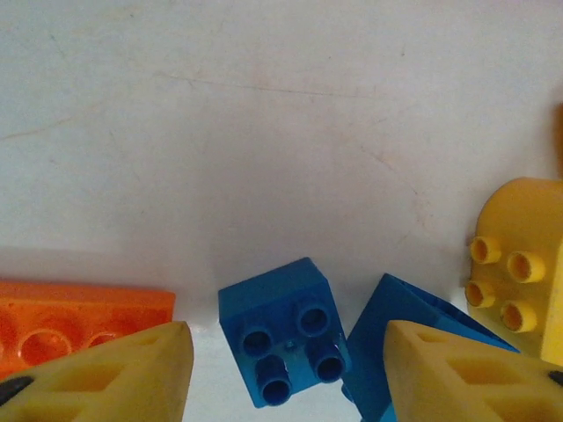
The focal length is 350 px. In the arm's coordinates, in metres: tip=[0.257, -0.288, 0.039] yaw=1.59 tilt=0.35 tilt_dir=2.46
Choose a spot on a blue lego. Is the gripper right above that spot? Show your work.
Blue lego: at (273, 317)
Going straight down, the gripper lands at: (284, 332)
Offset right in the image ≈ -0.003 m
Offset up in the image ≈ 0.004 m
Image right, in the arm's axes = (cos(yaw), sin(yaw)) = (cos(1.59), sin(1.59)) = (-0.019, 1.000)
Image up, in the arm's axes = (-sin(yaw), cos(yaw)) = (-1.000, -0.019)
Move = offset right * image right + offset up * image up = -0.003 * (-0.019, 1.000) + 0.004 * (-1.000, -0.019) = (-0.004, -0.003) m
New position = tip + move = (0.257, -0.288) + (-0.004, -0.003) = (0.253, -0.291) m
Length of the move = sqrt((-0.004)^2 + (-0.003)^2) = 0.005 m
Lined up (within 0.02 m)? 0.005 < 0.02, so yes
